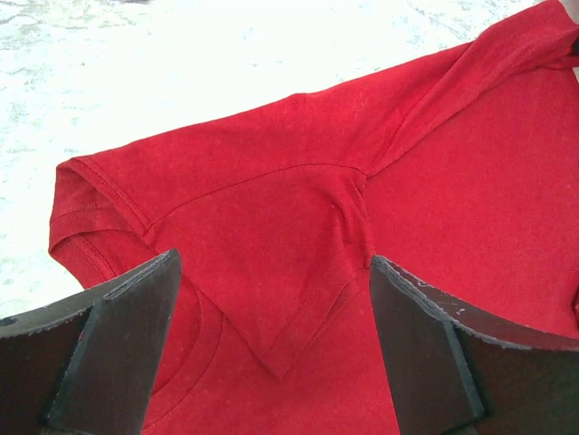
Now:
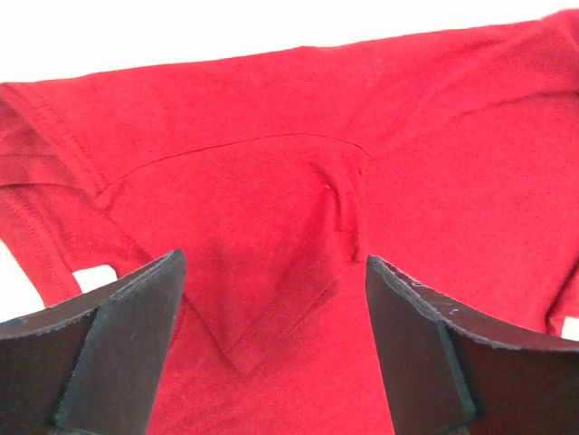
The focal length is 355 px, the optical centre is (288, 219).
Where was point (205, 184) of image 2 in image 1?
[228, 216]
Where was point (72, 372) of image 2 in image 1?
on the gripper
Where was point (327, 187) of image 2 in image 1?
[333, 206]
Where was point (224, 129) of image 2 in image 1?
[239, 169]
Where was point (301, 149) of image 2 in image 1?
[305, 177]
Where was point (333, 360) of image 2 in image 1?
[359, 361]
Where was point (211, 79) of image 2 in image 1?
[224, 132]
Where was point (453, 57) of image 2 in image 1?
[429, 82]
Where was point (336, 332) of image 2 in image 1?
[359, 334]
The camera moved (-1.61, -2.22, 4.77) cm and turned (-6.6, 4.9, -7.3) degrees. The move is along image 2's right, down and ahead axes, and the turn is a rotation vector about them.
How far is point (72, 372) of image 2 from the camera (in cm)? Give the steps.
In image 1: it moves with the camera, so can't triangulate
Depth by eye ≈ 7.3 cm
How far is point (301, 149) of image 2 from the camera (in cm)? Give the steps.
In image 1: (305, 177)
Lens distortion: small
With the camera's turn undone = (305, 177) rotated by (6.6, -4.9, 7.3) degrees = (283, 136)
Shift in x = 283 - 301 = -18 px
Pixels from centre = 283 - 288 = -5 px
Depth = (focal length · move right - pixels from centre · move ahead) / shift = (355 · (-1.61) - (-5) · 4.77) / (-18) = (-571.55 - (-23.85)) / (-18) = -547.7 / (-18) = 30.4 cm
